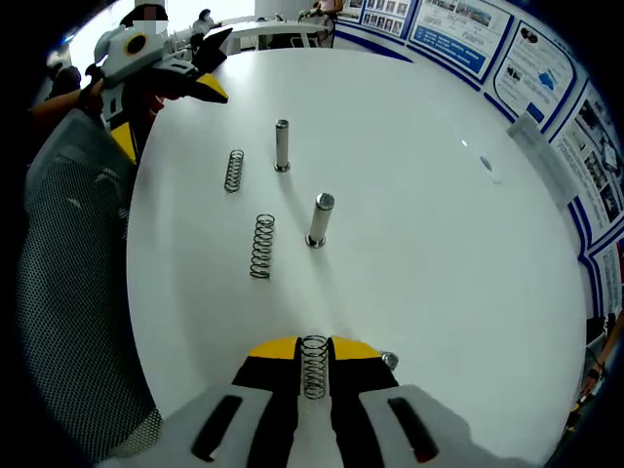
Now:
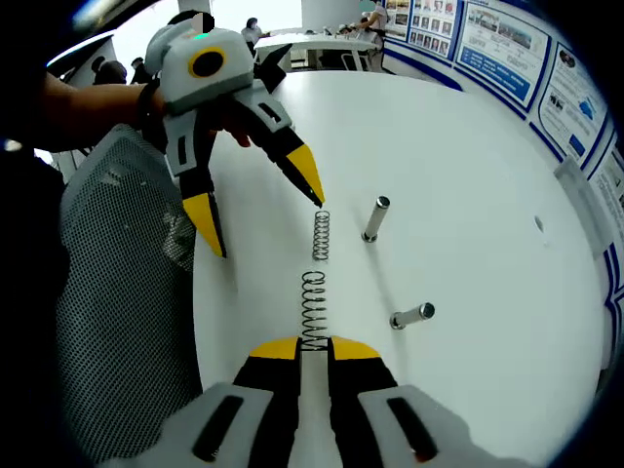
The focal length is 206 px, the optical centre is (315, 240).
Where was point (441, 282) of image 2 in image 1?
[368, 205]
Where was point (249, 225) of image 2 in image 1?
[178, 177]
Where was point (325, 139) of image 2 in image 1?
[254, 102]
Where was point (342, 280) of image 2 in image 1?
[258, 208]
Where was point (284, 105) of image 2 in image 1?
[222, 84]
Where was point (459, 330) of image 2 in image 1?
[399, 253]
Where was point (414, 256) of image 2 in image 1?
[335, 183]
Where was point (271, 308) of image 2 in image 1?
[192, 242]
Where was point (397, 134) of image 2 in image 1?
[326, 92]
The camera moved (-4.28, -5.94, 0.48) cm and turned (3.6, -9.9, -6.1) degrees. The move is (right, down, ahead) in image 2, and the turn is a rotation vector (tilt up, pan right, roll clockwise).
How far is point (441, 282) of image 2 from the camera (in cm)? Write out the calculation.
Match in image 1: (368, 205)
Lens distortion: too large to triangulate
Estimated depth ≈ 18.6 cm
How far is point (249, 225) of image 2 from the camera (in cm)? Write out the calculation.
Match in image 1: (178, 177)
Lens distortion: too large to triangulate
Estimated depth ≈ 21.9 cm
